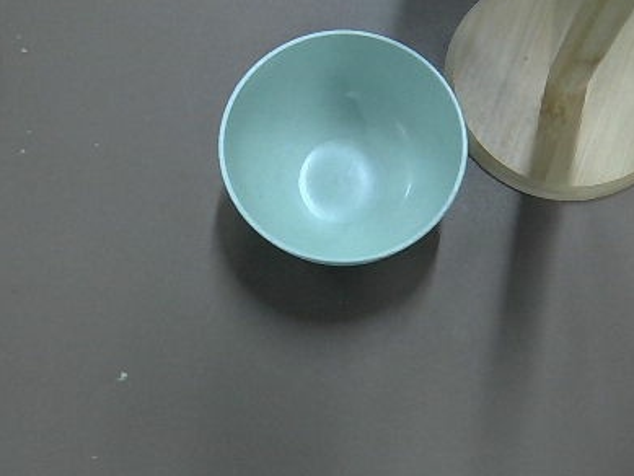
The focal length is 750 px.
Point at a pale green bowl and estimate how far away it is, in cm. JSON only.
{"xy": [343, 139], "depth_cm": 45.5}
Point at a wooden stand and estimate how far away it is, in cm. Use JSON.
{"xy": [567, 69], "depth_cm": 43.1}
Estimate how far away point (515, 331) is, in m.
0.44
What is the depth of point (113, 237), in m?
0.46
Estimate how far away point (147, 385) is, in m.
0.44
